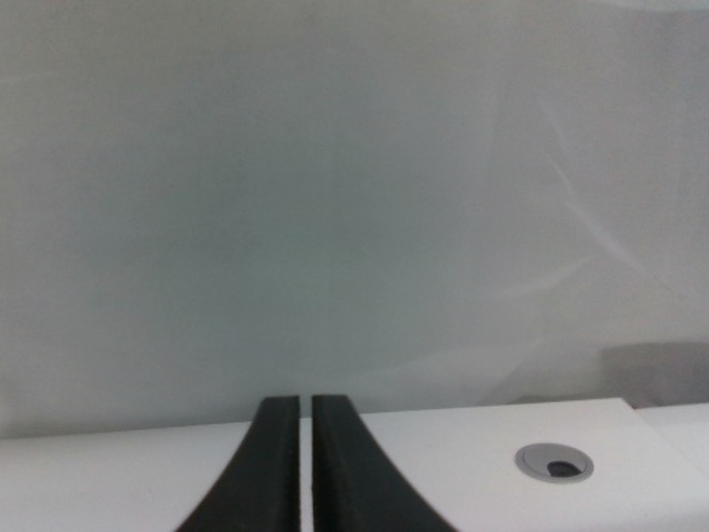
**Question:** the round grey grommet at (553, 463) relative to the jaws, all three axes please
Use centimetres. Round it.
**Answer:** To get to the round grey grommet at (553, 463): 20 cm right, 24 cm down and 33 cm forward.

